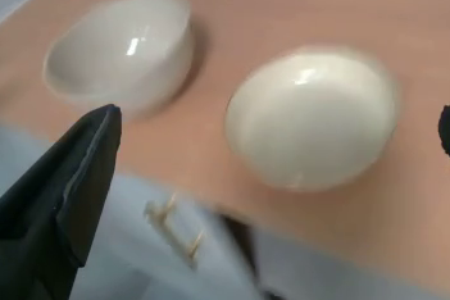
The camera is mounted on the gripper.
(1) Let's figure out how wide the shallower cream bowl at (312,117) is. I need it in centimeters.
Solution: 13.3 centimeters
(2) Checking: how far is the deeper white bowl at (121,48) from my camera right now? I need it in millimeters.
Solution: 459 millimeters
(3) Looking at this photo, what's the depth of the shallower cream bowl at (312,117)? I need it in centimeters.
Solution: 35.1 centimeters
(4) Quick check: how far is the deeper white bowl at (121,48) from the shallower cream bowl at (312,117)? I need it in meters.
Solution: 0.235 meters
